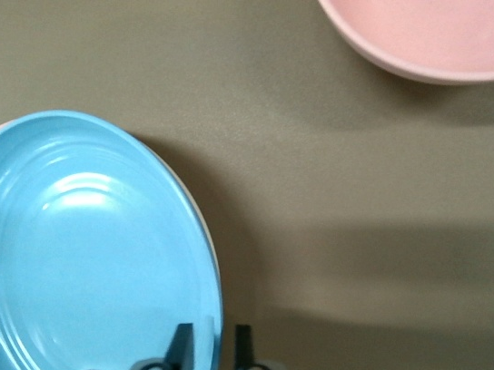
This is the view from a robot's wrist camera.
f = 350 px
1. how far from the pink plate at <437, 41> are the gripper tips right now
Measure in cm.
The distance from the fingertips to the pink plate at <437, 41> is 17.9 centimeters.
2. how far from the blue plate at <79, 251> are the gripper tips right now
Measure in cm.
The distance from the fingertips to the blue plate at <79, 251> is 10.2 centimeters.
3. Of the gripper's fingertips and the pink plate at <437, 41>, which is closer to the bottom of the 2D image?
The gripper's fingertips are nearer the bottom of the 2D image than the pink plate at <437, 41>.
